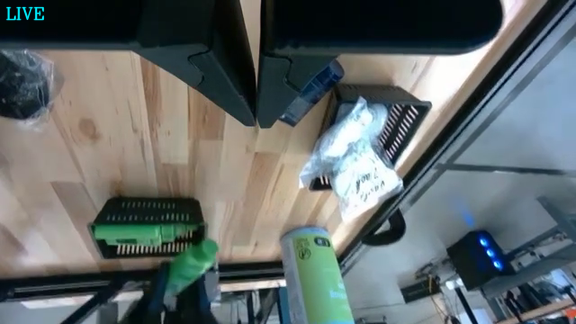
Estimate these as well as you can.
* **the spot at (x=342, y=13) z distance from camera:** 3.5 cm
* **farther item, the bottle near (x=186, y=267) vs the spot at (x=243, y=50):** the bottle near (x=186, y=267)
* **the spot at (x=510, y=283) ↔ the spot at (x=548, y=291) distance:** 84.5 cm
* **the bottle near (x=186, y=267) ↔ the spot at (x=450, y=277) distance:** 471.8 cm
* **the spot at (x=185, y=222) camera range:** 43.0 cm
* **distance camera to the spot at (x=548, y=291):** 351.6 cm
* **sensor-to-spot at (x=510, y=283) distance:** 316.4 cm
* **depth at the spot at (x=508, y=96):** 172.0 cm
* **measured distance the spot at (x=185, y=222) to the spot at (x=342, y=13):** 43.9 cm
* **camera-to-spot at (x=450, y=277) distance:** 406.4 cm
